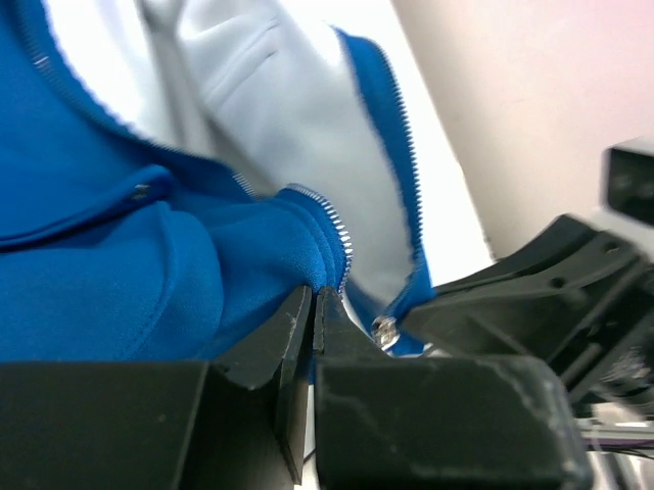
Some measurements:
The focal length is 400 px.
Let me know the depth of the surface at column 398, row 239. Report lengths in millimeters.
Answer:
Approx. 199 millimeters
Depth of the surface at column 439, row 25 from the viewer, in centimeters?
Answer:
Approx. 71.8 centimeters
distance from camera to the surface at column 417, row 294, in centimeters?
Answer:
Approx. 19.4 centimeters
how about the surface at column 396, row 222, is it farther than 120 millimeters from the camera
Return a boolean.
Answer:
True
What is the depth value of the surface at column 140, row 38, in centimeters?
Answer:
Approx. 29.0 centimeters
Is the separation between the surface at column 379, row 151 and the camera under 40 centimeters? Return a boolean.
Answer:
True
